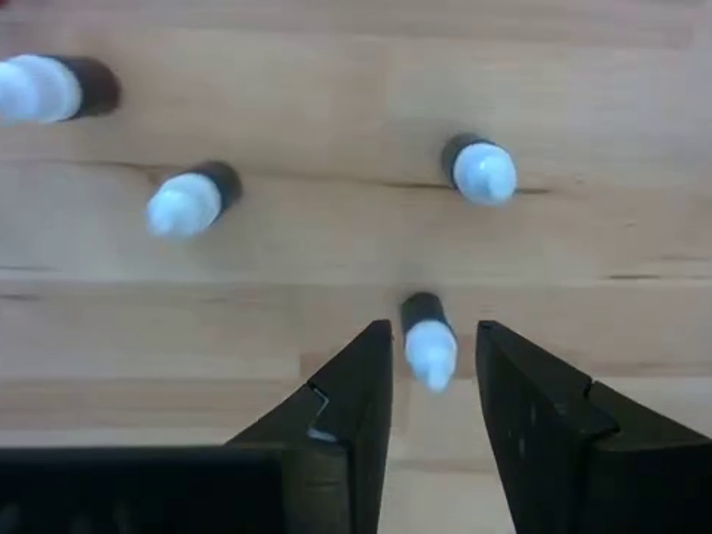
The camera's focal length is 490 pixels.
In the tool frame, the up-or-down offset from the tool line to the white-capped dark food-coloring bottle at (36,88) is 2.2 inches up.
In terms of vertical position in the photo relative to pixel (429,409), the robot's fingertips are further up.
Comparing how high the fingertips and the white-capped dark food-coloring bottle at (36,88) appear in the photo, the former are lower.
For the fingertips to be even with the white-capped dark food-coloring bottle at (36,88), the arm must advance 1.5 inches.
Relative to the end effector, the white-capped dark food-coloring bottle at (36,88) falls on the left.
